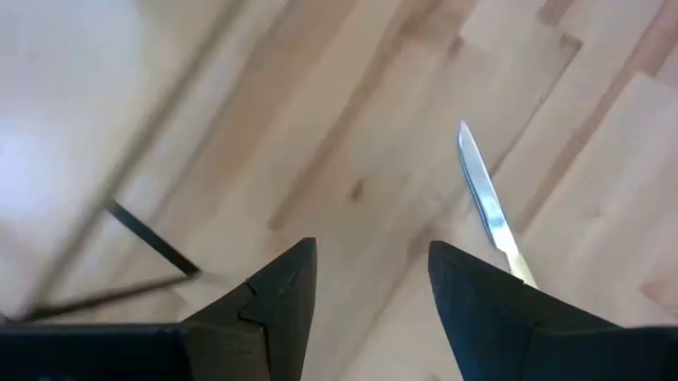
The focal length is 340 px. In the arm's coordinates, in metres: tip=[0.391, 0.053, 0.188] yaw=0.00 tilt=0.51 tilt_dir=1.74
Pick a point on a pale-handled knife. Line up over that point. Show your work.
Pale-handled knife: pixel (477, 175)
Spot straight below the gripper: (375, 249)
Offset right in the image ≈ 0.081 m
Offset up in the image ≈ 0.058 m
Image right, in the arm's axes = (cos(yaw), sin(yaw)) = (cos(0.00), sin(0.00)) = (1.000, 0.000)
Image up, in the arm's axes = (-sin(yaw), cos(yaw)) = (0.000, 1.000)
Move = offset right × image right + offset up × image up = 0.081 × (1.000, 0.000) + 0.058 × (0.000, 1.000) = (0.081, 0.058) m
New position = tip + move = (0.391, 0.053) + (0.081, 0.058) = (0.472, 0.111) m
Distance to move = √(0.081² + 0.058²) = 0.100 m
Lined up to begin with (within 0.02 m)? 0.100 ≥ 0.02, so no
